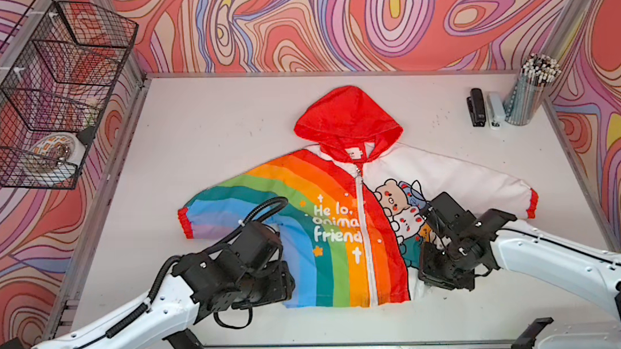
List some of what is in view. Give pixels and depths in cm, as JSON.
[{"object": "metal cup of pencils", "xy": [522, 98], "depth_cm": 104.7}, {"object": "round item in left basket", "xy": [58, 153], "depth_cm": 72.0}, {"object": "black stapler", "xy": [475, 102], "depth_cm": 111.4}]
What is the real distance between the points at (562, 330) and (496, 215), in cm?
18.8
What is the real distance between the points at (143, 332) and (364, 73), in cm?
92.6
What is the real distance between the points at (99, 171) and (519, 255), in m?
0.97
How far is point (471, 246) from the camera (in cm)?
62.9
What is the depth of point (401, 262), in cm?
85.6
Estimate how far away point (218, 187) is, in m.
0.98
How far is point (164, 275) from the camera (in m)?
0.55
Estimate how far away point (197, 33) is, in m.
1.15
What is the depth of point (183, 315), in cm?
53.4
